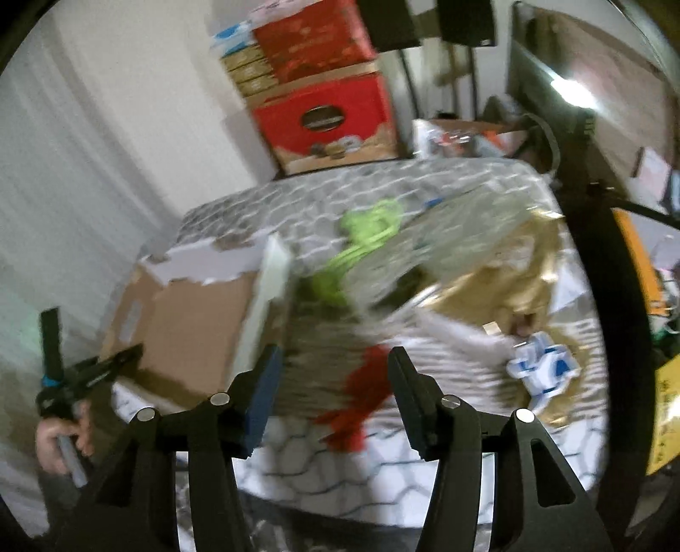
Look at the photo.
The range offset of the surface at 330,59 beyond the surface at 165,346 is 21 cm.
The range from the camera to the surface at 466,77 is 68 cm.
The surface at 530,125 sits 47 cm from the camera.
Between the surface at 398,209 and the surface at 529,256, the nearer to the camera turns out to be the surface at 529,256.
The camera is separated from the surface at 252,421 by 7 cm.
